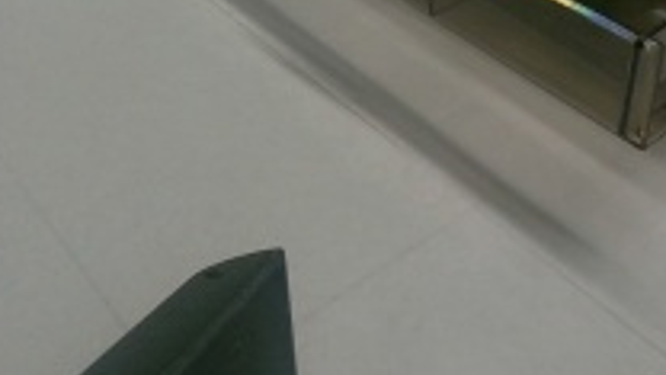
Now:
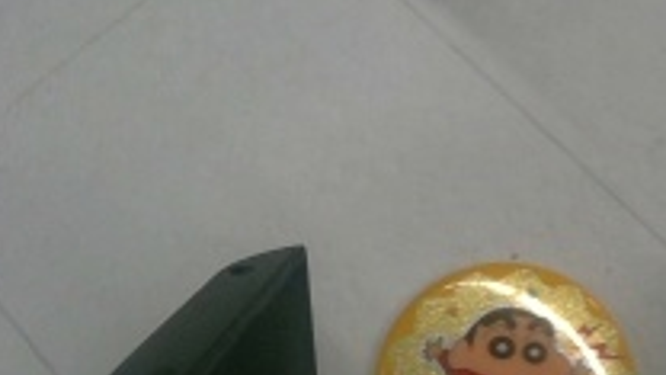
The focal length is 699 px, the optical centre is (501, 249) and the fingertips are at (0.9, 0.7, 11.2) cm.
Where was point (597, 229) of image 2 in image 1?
out of view
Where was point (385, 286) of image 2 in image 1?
out of view
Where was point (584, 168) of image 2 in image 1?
out of view
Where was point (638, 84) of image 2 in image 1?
out of view
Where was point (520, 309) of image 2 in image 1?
out of view
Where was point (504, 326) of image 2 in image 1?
out of view
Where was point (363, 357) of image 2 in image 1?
out of view
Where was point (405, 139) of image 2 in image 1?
[579, 374]
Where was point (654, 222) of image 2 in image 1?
out of view
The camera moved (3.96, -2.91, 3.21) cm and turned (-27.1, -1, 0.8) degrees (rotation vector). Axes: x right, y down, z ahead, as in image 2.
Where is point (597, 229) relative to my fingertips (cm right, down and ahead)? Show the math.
Match in image 1: out of view, so can't triangulate
Estimated depth ≈ 12.8 cm
Right of the camera = (x - centre x) * depth / focal length = (597 - 501) * 12.8 / 699 = 1.8 cm
Down from the camera = (y - centre y) * depth / focal length = (229 - 249) * 12.8 / 699 = -0.4 cm
From the fingertips = (right, down, depth) - fingertips = (1.8, -0.4, 12.8) - (0.9, 0.7, 11.2) = (0.9, -1.1, 1.6) cm
Between the fingers? no
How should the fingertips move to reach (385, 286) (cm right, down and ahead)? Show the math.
Match in image 1: out of view, so can't triangulate
Estimated depth ≈ 12.5 cm
Right of the camera = (x - centre x) * depth / focal length = (385 - 501) * 12.5 / 699 = -2.1 cm
Down from the camera = (y - centre y) * depth / focal length = (286 - 249) * 12.5 / 699 = 0.7 cm
From the fingertips = (right, down, depth) - fingertips = (-2.1, 0.7, 12.5) - (0.9, 0.7, 11.2) = (-3.0, 0.0, 1.3) cm
Between the fingers? maybe
